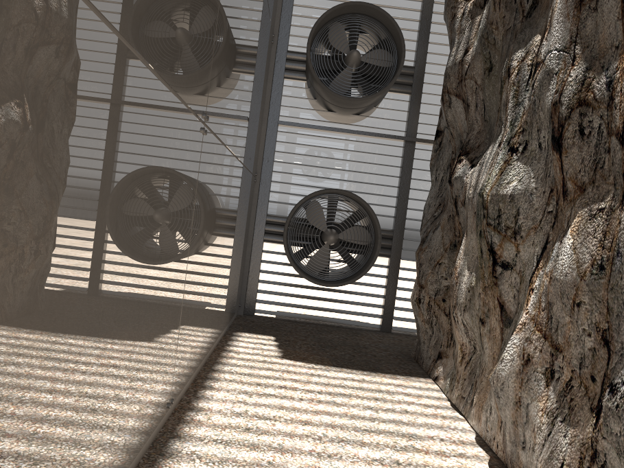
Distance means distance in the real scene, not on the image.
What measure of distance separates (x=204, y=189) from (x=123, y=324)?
2310 mm

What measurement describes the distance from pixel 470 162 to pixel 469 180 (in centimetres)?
36

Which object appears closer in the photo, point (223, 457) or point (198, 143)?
point (223, 457)

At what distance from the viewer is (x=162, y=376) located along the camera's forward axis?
460 centimetres

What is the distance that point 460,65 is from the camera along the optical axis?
812 centimetres

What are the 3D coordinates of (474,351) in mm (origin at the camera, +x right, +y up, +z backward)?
(1802, -1302, -6769)

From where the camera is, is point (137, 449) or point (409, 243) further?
point (409, 243)

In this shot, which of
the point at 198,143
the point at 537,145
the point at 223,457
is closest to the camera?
the point at 223,457

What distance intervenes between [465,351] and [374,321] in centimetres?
455

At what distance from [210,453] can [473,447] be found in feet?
7.96

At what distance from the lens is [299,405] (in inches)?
239

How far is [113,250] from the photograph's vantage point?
2.94 metres

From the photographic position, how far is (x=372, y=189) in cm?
1138

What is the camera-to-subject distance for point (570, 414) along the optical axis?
13.7ft

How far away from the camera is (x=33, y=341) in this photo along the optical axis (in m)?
2.13

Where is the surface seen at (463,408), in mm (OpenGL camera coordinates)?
(1612, -1862, -6523)

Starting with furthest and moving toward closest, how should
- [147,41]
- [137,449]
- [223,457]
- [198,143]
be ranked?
[198,143] > [223,457] > [137,449] > [147,41]

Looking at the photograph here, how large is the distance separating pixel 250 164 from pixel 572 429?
6.66m

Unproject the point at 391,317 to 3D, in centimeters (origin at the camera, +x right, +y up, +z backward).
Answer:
(148, -154, -1130)

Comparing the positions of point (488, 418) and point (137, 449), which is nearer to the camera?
point (137, 449)

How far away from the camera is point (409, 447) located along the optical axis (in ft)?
17.4

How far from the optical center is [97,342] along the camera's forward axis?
113 inches

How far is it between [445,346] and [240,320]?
154 inches
